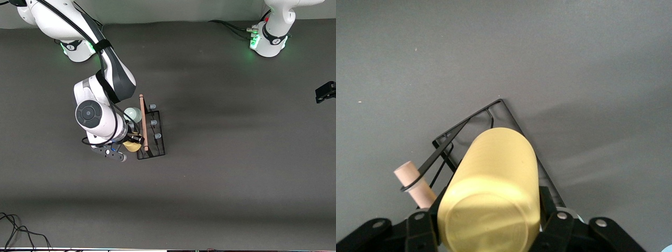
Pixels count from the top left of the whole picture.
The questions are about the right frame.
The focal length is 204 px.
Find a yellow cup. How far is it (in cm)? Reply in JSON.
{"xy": [493, 178], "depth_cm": 11.1}
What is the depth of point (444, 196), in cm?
11.5
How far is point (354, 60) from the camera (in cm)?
30.4
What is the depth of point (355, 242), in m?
0.094
